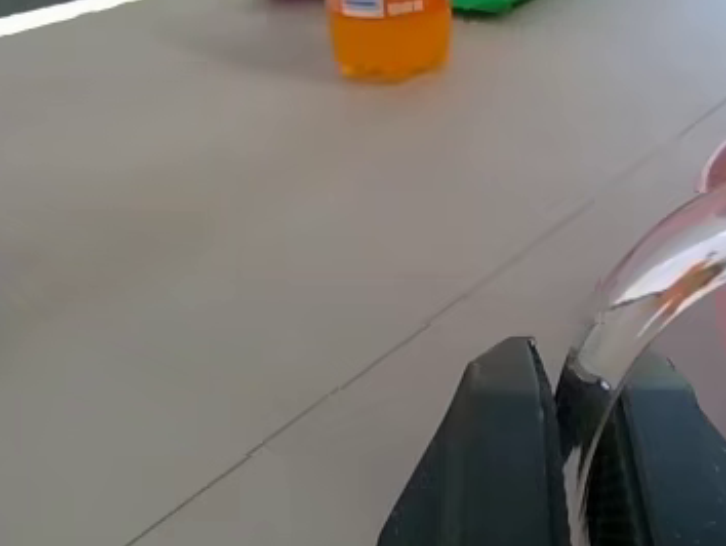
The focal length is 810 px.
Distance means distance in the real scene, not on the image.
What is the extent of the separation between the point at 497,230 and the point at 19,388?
15.9cm

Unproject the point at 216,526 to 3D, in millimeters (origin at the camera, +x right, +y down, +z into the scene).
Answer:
(-33, 58, 188)

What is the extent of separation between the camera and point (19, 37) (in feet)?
1.695

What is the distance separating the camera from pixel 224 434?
21.4 centimetres

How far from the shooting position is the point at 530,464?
66mm

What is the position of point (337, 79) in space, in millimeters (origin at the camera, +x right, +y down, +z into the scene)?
(-12, -102, 435)

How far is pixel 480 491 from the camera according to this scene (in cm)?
6.4

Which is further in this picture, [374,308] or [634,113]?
[634,113]

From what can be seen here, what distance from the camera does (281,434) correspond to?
211mm

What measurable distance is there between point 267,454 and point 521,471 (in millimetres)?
148

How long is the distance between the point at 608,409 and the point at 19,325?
231 millimetres

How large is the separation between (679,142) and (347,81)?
7.00 inches

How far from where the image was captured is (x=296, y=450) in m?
0.206

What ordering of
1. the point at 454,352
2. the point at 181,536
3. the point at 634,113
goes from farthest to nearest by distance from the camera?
the point at 634,113 → the point at 454,352 → the point at 181,536

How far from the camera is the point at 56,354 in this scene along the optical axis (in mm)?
252

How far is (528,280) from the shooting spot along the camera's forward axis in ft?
0.846

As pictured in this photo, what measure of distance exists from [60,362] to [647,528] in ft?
0.711

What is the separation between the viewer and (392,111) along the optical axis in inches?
15.37

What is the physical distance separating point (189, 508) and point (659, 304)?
14.8 cm

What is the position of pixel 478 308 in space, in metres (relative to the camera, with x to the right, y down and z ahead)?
(0.036, 0.011, 0.248)

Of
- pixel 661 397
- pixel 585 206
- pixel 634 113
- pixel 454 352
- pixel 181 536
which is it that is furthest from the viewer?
pixel 634 113

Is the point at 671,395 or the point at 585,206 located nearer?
the point at 671,395
